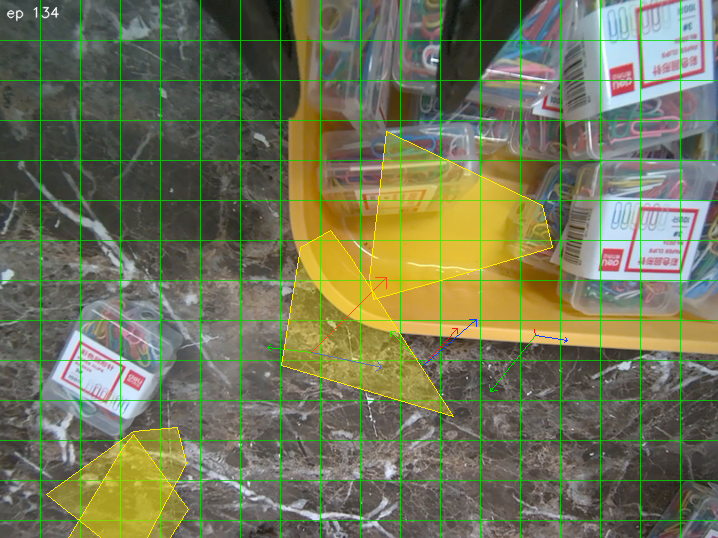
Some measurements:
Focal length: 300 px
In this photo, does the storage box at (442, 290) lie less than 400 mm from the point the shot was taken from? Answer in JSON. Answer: {"answer": true}
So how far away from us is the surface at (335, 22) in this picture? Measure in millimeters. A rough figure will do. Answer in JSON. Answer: {"answer_mm": 105}
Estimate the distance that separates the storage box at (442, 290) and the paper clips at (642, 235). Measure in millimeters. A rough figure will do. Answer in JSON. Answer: {"answer_mm": 92}
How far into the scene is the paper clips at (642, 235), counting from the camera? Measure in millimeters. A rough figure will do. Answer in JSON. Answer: {"answer_mm": 133}
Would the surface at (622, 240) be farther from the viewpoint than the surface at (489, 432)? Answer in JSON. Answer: {"answer": false}
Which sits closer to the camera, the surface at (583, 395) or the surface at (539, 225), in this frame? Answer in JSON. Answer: {"answer": "surface at (539, 225)"}
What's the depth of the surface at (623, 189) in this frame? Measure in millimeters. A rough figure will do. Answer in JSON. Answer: {"answer_mm": 131}
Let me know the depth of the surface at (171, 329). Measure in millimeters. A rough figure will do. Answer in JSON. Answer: {"answer_mm": 198}
